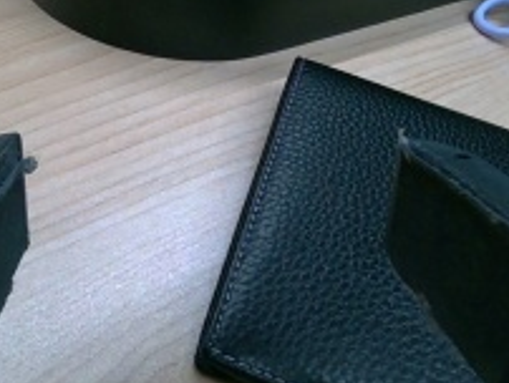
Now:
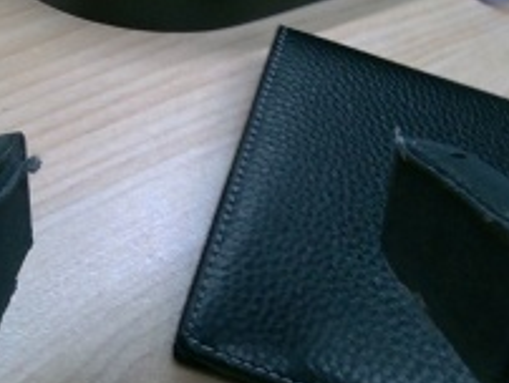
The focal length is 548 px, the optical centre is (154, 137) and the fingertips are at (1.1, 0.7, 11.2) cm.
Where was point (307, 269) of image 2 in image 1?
[324, 286]
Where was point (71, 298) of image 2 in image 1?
[99, 308]
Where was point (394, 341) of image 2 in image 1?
[407, 358]
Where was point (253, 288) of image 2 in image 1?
[272, 303]
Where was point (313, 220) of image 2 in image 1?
[330, 240]
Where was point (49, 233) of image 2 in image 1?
[77, 246]
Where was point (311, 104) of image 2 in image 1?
[327, 131]
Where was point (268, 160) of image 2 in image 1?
[286, 182]
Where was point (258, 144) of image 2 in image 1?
[277, 168]
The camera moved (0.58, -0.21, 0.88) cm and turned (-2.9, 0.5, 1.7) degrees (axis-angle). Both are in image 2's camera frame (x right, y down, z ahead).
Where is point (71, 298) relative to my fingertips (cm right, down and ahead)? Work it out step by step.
Same point in image 1: (99, 308)
Lens distortion: small
Without the rotation = (99, 308) rotated by (2.9, -0.5, -1.7) degrees = (100, 280)
Parallax in x = 100 - 71 = 29 px
Pixels from centre = 100 - 154 = -54 px
Depth = (focal length × move right - pixels from centre × move ahead) / parallax = (548 × 0.58 - (-54) × 0.88) / 29 = (317.84 - (-47.52)) / 29 = 365.36 / 29 = 12.6 cm
Right of the camera = (x - centre x) × depth / focal length = (71 - 154) × 12.6 / 548 = -1.9 cm
Down from the camera = (y - centre y) × depth / focal length = (298 - 137) × 12.6 / 548 = 3.7 cm
Offset = (right, down, depth) - fingertips = (-1.9, 3.7, 12.6) - (1.1, 0.7, 11.2) = (-3.0, 3.0, 1.4) cm
Between the fingers? no
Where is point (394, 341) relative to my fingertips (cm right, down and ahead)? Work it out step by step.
Same point in image 1: (407, 358)
Lens distortion: small
Without the rotation = (407, 358) rotated by (2.9, -0.5, -1.7) degrees = (403, 318)
Parallax in y = 318 - 341 = -23 px
Pixels from centre = 318 - 137 = 181 px
Depth = (focal length × move down - pixels from centre × move ahead) / parallax = (548 × (-0.21) - 181 × 0.88) / (-23) = (-115.08 - 159.28) / (-23) = -274.36 / (-23) = 11.9 cm
Right of the camera = (x - centre x) × depth / focal length = (394 - 154) × 11.9 / 548 = 5.2 cm
Down from the camera = (y - centre y) × depth / focal length = (341 - 137) × 11.9 / 548 = 4.4 cm
Offset = (right, down, depth) - fingertips = (5.2, 4.4, 11.9) - (1.1, 0.7, 11.2) = (4.1, 3.7, 0.7) cm
Between the fingers? no
